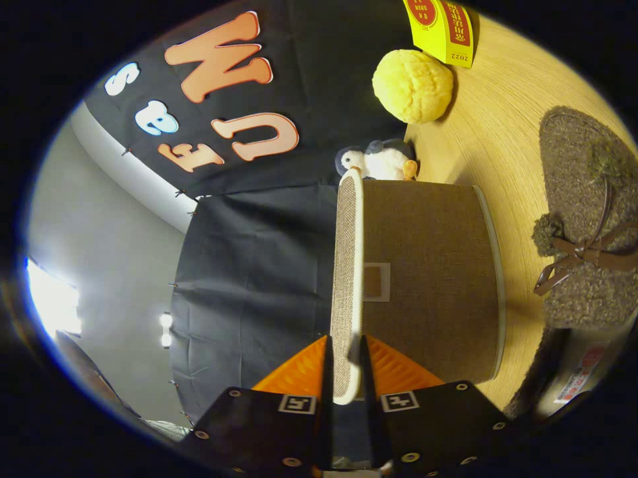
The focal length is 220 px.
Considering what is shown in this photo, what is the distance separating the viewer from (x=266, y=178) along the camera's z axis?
1.071 meters

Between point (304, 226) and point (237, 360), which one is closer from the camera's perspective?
point (237, 360)

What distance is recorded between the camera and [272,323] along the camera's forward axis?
0.803 metres

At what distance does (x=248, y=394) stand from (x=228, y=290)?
97.0cm

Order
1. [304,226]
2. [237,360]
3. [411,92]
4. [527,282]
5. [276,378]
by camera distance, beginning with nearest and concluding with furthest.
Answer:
[276,378], [527,282], [411,92], [237,360], [304,226]

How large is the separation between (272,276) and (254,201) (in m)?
0.530

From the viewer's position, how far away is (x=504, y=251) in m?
0.165

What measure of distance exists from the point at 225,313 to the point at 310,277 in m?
0.443

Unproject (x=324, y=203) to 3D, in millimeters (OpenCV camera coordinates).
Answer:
(25, -197, 1042)

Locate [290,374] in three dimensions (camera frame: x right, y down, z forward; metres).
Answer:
(-0.016, 0.074, 0.085)

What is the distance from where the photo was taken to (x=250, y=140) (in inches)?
30.24

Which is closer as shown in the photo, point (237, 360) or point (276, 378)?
point (276, 378)

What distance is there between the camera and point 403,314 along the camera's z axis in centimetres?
16.4

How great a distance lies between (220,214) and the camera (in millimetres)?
1215

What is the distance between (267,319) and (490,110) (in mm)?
958

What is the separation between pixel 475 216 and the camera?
0.196 meters

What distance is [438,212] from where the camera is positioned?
0.670 feet
